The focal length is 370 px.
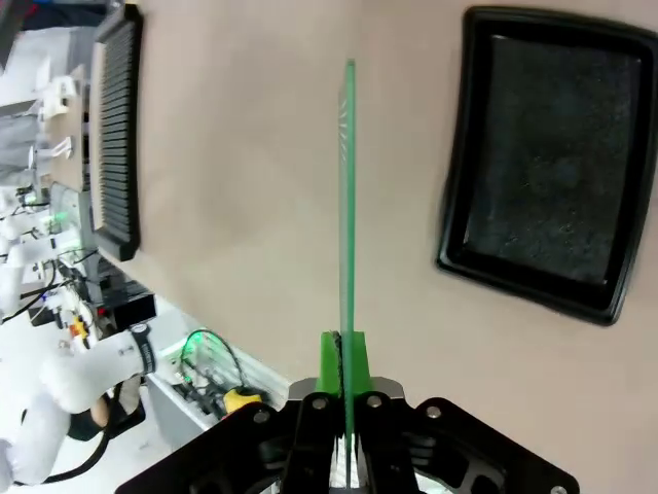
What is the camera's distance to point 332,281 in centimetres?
36.2

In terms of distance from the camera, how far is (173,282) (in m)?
0.58

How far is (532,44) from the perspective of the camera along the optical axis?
0.19m

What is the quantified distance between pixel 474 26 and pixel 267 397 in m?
0.76

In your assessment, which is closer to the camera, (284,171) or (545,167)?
(545,167)

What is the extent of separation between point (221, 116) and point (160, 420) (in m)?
1.12

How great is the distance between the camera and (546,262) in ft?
0.73

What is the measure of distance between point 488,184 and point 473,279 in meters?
0.07

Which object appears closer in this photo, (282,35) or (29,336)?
(282,35)

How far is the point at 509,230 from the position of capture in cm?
23.6

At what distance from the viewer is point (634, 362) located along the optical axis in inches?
7.72

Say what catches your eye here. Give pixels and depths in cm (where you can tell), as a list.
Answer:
- shallow black rectangular tray (534, 165): 21.5 cm
- board (349, 184)

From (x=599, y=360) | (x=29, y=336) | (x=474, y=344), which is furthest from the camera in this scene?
(x=29, y=336)

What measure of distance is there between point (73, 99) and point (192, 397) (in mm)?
1445

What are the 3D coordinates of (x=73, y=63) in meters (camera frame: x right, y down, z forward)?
(-2.977, -2.202, 3.131)

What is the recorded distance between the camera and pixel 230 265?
465 mm

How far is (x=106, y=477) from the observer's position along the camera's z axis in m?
2.07

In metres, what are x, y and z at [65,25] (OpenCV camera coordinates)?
(-2.302, -1.980, 2.151)
